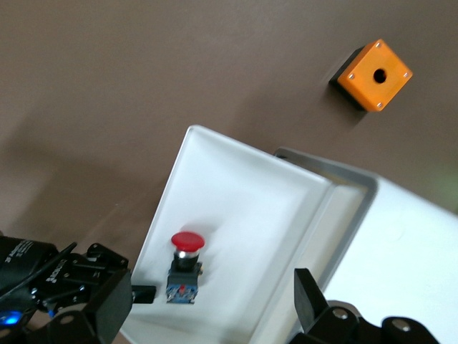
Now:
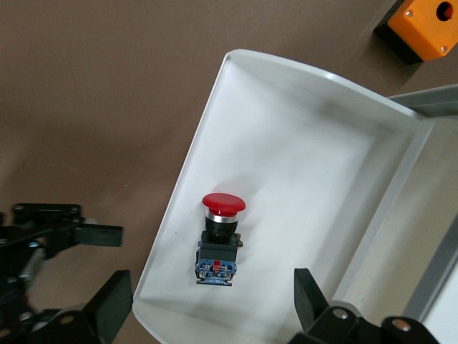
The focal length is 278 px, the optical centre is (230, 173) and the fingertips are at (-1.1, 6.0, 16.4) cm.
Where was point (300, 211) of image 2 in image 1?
[250, 244]
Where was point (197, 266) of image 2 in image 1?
[167, 290]
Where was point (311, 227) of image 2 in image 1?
[258, 257]
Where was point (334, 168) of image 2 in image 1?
[276, 211]
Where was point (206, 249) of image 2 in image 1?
[174, 277]
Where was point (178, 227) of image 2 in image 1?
[153, 257]
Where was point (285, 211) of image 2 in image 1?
[238, 245]
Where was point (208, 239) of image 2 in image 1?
[176, 269]
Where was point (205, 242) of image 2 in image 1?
[173, 271]
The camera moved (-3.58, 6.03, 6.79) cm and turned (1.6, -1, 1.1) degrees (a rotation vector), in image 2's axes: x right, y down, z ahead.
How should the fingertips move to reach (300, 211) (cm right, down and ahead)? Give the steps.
Same point in image 1: (250, 244)
Lens distortion: small
Corrected for the turn = (250, 244) rotated by (-1.6, 1, -1.1) degrees = (257, 252)
Parallax in x = 257 - 300 = -43 px
Pixels from centre = 257 - 230 = 27 px
Depth = (focal length × move right - pixels from centre × move ahead) / parallax = (278 × (-3.58) - 27 × 6.79) / (-43) = (-995.24 - 183.33) / (-43) = -1178.57 / (-43) = 27.4 cm
Right of the camera = (x - centre x) × depth / focal length = (300 - 230) × 27.4 / 278 = 6.9 cm
Down from the camera = (y - centre y) × depth / focal length = (211 - 173) × 27.4 / 278 = 3.7 cm
From the fingertips = (right, down, depth) - fingertips = (6.9, 3.7, 27.4) - (-1.1, 6.0, 16.4) = (8.0, -2.3, 11.0) cm
Would the fingertips close on that exact spot? no
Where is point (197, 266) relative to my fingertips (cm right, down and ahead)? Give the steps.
Same point in image 1: (167, 290)
Lens distortion: small
Corrected for the turn = (167, 290) rotated by (-1.6, 1, -1.1) degrees = (174, 300)
Parallax in y = 300 - 266 = 34 px
Pixels from centre = 300 - 173 = 127 px
Depth = (focal length × move down - pixels from centre × move ahead) / parallax = (278 × 6.03 - 127 × 6.79) / 34 = (1676.34 - 862.33) / 34 = 814.01 / 34 = 23.9 cm
Right of the camera = (x - centre x) × depth / focal length = (197 - 230) × 23.9 / 278 = -2.8 cm
Down from the camera = (y - centre y) × depth / focal length = (266 - 173) × 23.9 / 278 = 8.0 cm
From the fingertips = (right, down, depth) - fingertips = (-2.8, 8.0, 23.9) - (-1.1, 6.0, 16.4) = (-1.7, 2.0, 7.5) cm
Would the fingertips close on that exact spot? no
